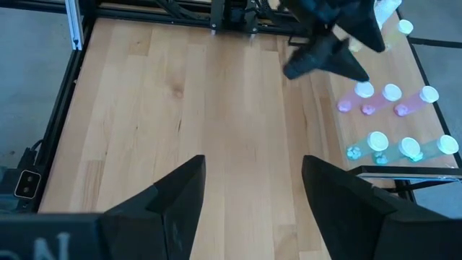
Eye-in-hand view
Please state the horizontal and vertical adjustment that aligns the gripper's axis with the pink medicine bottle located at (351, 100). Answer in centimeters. 18.4 cm right and 3.4 cm down.
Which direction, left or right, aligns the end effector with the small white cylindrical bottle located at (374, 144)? Right.
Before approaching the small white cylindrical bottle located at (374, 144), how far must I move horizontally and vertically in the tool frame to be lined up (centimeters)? 18.3 cm right and 7.5 cm down.
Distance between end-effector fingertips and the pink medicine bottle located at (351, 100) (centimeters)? 33.0 cm.
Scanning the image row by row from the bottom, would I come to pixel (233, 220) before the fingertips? Yes.
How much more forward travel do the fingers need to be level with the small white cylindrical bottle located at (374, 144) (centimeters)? 19.0 cm.
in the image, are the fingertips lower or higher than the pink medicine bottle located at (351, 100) Lower.
